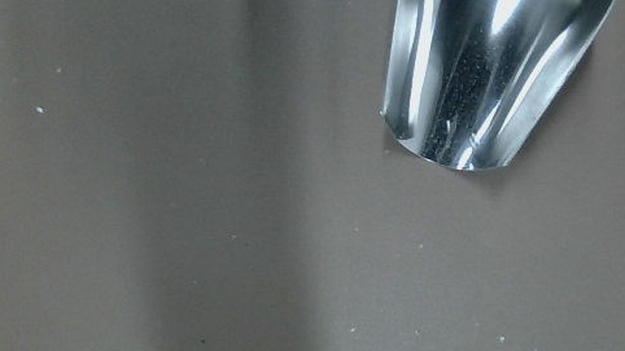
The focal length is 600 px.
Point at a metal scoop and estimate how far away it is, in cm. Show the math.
Pixel: (501, 9)
Endpoints: (394, 27), (581, 55)
Apparent size = sqrt((581 - 394)^2 + (55 - 27)^2) = 189 px
Real size ≈ 9.2 cm
Distance from the camera = focal length * real size / apparent size = 600 * 9.2 / 189 = 29.2 cm
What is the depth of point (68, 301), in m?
0.328
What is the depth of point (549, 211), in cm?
32.0
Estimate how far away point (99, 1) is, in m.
0.304
